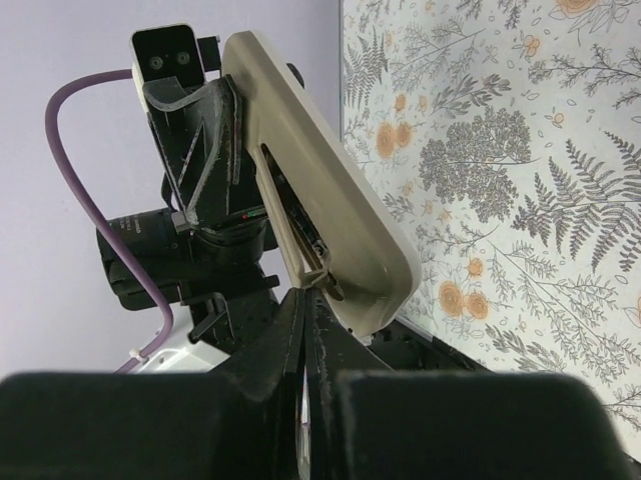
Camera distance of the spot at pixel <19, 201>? 60.3 cm
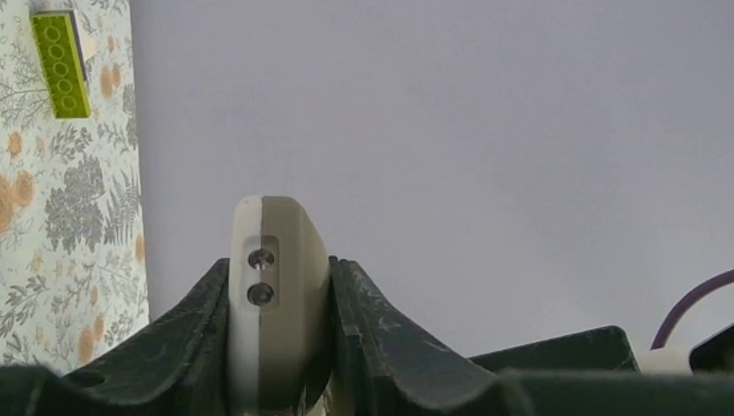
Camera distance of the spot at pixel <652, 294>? 89.1 cm
